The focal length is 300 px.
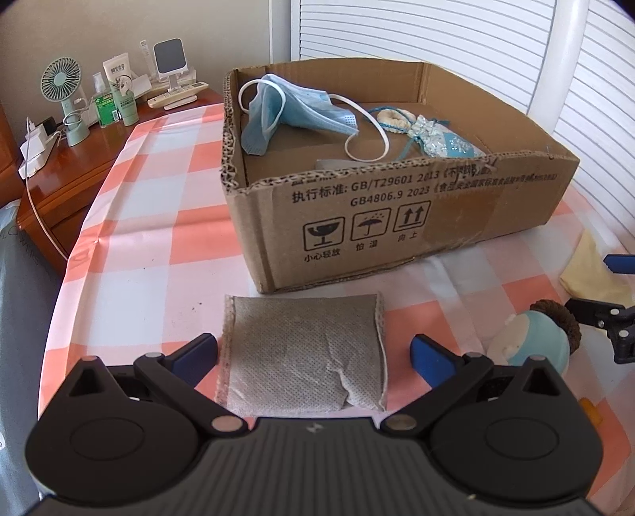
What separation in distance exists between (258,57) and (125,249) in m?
0.881

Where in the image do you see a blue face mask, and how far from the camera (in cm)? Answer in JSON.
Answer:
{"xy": [294, 115], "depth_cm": 24.4}

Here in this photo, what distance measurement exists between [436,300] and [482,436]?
0.420ft

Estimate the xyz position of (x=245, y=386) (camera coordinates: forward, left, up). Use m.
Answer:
(0.130, 0.033, -0.057)

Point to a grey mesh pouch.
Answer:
[306, 353]

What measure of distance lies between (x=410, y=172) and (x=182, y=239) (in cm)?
16.0

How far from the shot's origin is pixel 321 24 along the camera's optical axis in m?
0.623

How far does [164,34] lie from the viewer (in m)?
0.548

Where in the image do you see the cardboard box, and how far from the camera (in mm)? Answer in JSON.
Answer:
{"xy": [397, 206], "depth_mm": 140}

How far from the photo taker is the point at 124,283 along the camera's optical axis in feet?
0.568

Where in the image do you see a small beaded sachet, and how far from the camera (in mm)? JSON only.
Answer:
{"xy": [437, 137], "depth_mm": 223}

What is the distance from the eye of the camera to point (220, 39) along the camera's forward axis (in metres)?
0.657

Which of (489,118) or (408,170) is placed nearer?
(408,170)

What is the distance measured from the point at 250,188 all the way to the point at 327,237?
0.048 metres

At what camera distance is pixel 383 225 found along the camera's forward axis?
148mm

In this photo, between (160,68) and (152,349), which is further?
(160,68)

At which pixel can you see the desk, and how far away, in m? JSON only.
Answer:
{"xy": [151, 254], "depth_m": 0.189}

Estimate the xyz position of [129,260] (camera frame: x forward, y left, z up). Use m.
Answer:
(0.184, 0.134, 0.004)

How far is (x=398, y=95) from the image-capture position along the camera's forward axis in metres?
0.334

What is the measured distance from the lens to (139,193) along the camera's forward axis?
232 millimetres

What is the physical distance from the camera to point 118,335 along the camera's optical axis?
0.151m

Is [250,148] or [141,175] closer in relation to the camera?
[250,148]
